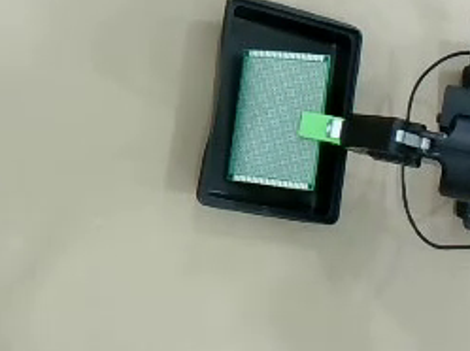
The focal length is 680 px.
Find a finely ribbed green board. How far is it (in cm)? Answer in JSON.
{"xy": [284, 85], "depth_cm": 62.9}
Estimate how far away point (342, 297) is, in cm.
65.8
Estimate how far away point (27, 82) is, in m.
0.550
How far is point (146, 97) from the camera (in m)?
0.585
